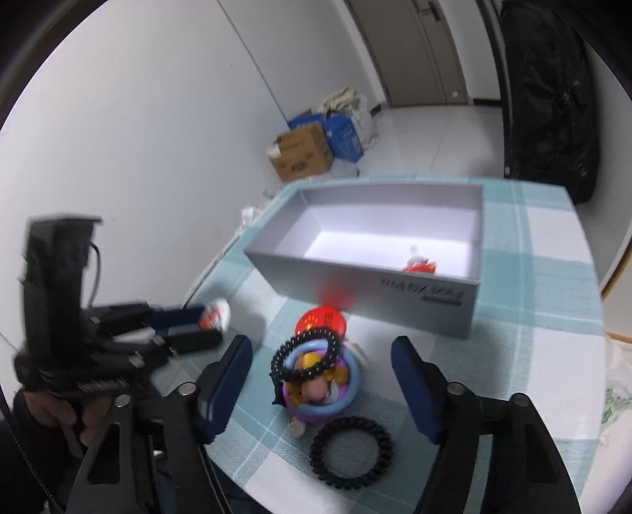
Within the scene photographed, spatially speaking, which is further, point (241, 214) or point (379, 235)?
point (241, 214)

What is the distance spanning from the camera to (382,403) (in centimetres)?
13.7

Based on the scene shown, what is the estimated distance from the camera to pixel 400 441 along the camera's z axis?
11.6 centimetres

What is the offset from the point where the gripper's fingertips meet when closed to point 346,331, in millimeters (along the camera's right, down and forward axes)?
(17, 7, 56)

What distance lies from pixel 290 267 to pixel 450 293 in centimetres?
11.2

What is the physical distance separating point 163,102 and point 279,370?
110.2cm

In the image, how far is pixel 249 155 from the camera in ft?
3.499

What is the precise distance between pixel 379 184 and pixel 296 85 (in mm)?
1472

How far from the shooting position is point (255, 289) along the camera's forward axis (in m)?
0.260

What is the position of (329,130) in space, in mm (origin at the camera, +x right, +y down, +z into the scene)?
(35, -751, 1115)

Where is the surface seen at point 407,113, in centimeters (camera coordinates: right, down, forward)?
(75.0, -144.0, 173.6)

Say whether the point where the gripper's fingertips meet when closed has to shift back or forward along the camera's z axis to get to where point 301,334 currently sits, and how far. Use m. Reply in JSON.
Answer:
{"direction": "forward", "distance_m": 0.052}

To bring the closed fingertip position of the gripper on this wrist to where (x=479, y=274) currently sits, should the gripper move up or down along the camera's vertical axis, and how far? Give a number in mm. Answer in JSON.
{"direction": "up", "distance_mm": 37}

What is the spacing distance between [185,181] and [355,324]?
3.262 ft

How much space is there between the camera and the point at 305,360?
152mm

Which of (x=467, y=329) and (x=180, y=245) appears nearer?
(x=467, y=329)

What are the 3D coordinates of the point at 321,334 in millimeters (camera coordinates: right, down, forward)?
(-1, 42, 170)

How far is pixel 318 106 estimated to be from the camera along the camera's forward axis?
4.472 ft

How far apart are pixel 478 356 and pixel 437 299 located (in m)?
0.055

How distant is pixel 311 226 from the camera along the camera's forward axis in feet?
0.881

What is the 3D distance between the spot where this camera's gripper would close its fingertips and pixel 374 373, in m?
0.052

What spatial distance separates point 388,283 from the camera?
0.443ft

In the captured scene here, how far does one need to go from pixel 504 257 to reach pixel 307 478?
0.736ft

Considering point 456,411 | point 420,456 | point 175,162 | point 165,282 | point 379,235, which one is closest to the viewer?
point 456,411

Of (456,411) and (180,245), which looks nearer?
(456,411)

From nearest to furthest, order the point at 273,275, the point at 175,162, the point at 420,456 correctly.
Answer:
the point at 420,456 → the point at 273,275 → the point at 175,162

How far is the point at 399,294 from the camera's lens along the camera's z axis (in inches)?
5.44
